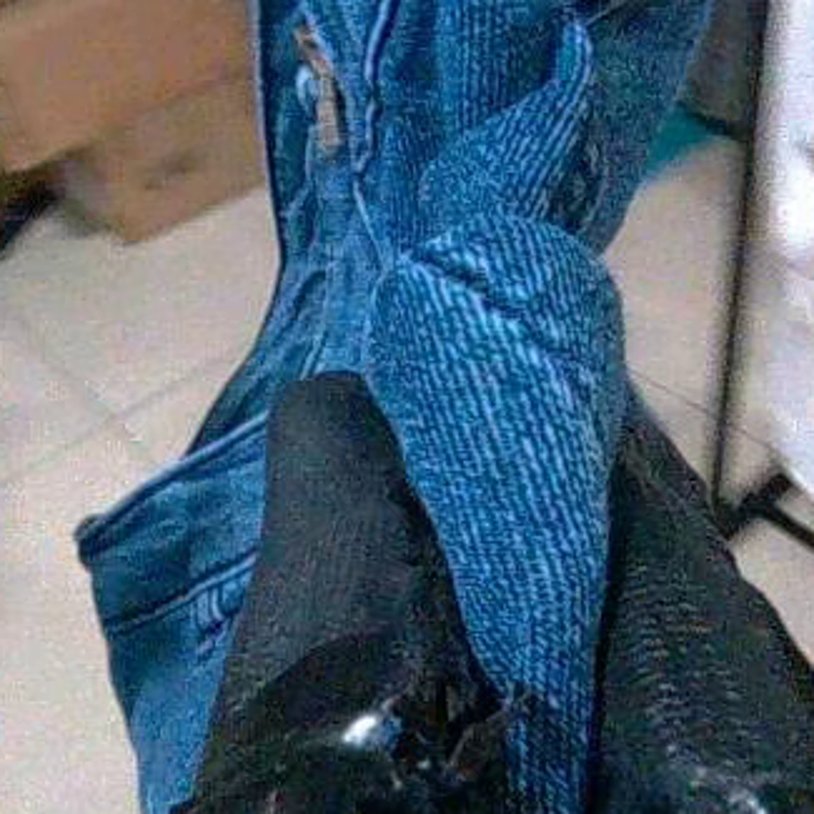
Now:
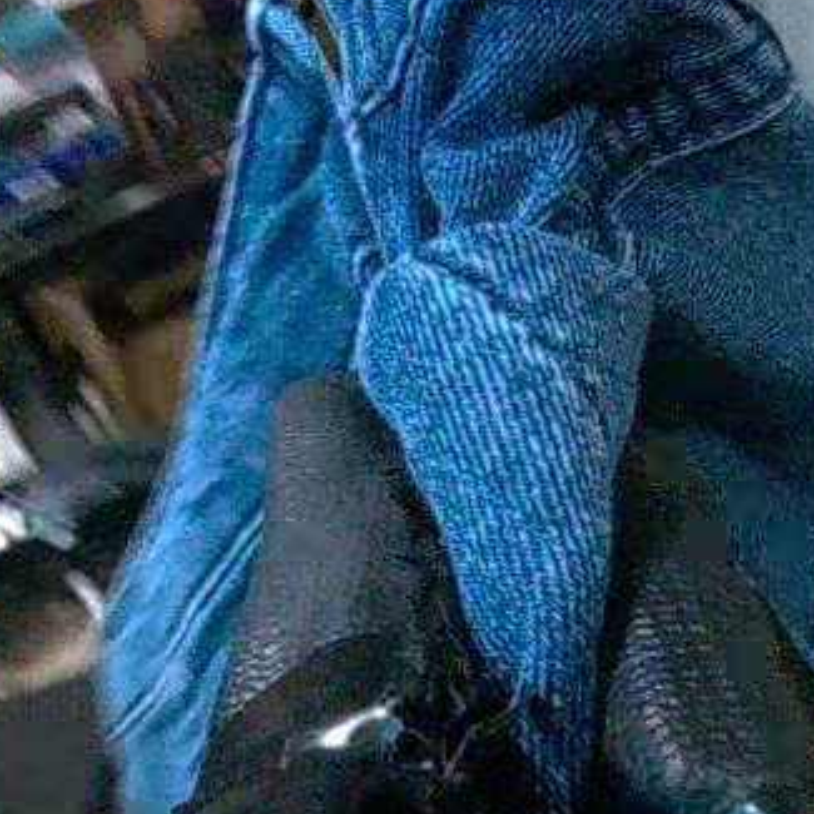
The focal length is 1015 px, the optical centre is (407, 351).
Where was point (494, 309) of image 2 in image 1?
moved
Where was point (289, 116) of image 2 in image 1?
moved
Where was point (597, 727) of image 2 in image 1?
on the gripper
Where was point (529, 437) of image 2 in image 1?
moved
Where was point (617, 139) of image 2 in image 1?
moved
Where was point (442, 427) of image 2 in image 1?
moved
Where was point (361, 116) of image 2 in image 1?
moved
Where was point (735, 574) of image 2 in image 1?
on the gripper
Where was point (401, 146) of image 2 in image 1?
moved
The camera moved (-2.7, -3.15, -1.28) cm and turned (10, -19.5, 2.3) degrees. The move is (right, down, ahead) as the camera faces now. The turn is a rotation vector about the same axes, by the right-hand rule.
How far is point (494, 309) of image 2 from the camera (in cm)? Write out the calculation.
In image 1: it moved, so can't triangulate
Depth ≈ 6.6 cm
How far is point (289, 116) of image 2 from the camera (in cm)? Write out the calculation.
In image 1: it moved, so can't triangulate
Depth ≈ 13.1 cm
